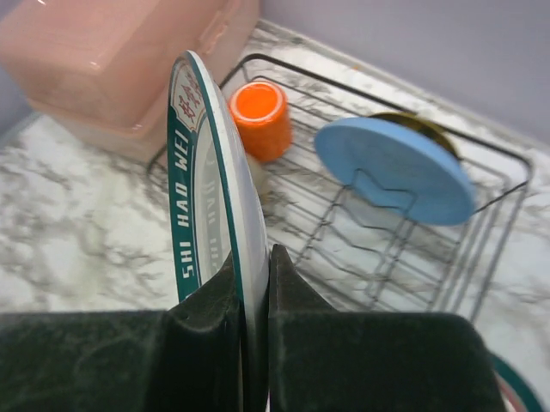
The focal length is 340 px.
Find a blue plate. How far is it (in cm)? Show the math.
Position in the image: (394, 166)
Edges: (315, 136), (474, 200)
Size in pixels = sqrt((474 - 315)**2 + (200 - 136)**2) = 171 px
True size ~ 17.8 cm
Distance from the camera = focal length * true size / size in pixels = 340 * 17.8 / 171 = 35.4 cm
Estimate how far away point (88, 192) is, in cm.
55.3
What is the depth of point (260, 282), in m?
0.10
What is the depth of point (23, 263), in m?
0.51
